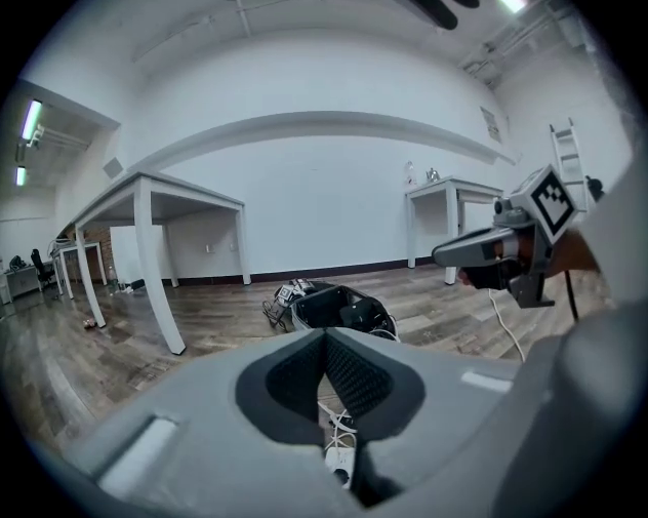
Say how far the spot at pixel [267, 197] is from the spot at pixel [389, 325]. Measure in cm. Around 134.2 cm.
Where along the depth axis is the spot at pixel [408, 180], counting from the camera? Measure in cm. The depth is 132.0 cm.
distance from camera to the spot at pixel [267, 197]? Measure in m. Close to 1.292 m.
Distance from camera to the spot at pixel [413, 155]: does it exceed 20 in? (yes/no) Yes.
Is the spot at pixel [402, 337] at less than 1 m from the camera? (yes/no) Yes.
